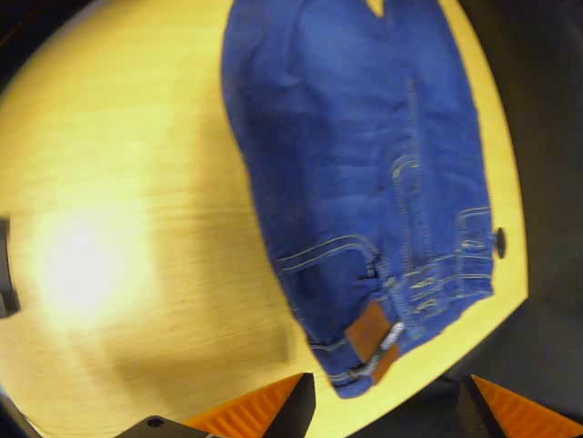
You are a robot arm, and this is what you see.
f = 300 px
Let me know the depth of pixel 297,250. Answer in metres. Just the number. 0.185
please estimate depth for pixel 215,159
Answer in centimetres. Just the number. 18.0
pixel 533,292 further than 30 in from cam no
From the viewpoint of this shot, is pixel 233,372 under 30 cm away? yes
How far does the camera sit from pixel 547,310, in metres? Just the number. 0.355
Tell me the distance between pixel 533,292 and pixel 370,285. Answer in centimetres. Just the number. 44.8
